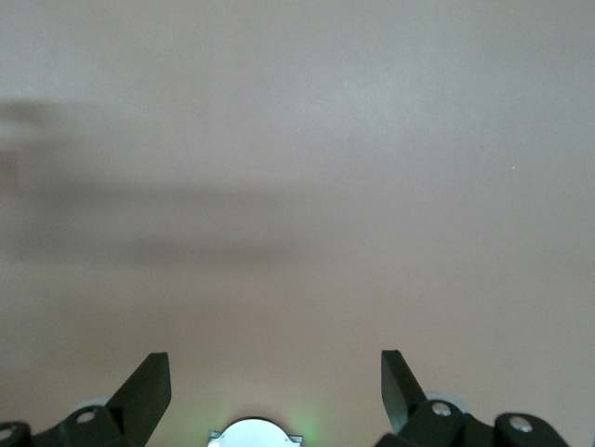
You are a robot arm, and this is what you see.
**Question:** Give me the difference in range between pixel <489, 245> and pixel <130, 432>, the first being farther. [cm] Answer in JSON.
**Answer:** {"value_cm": 50.8}

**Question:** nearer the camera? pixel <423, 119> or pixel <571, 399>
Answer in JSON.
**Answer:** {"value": "pixel <423, 119>"}

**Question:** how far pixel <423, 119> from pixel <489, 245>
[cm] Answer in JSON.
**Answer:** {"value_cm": 24.8}

